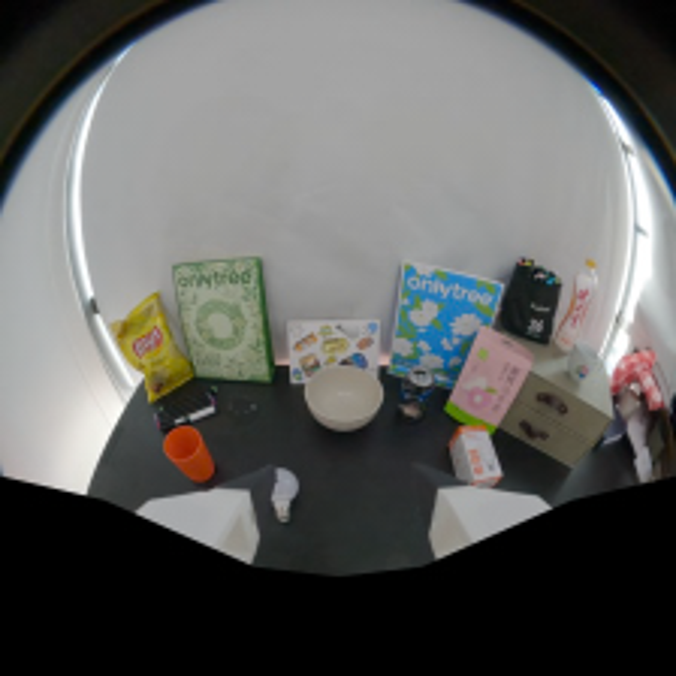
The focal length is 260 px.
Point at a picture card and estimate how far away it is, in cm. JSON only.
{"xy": [333, 348], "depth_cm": 60.0}
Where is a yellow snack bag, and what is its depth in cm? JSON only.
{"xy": [152, 345], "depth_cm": 50.1}
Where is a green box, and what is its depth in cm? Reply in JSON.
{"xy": [224, 318], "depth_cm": 52.8}
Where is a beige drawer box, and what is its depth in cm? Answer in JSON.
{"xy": [556, 414], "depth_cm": 37.5}
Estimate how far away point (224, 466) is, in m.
0.42
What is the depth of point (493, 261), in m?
0.51
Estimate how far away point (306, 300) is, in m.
0.56
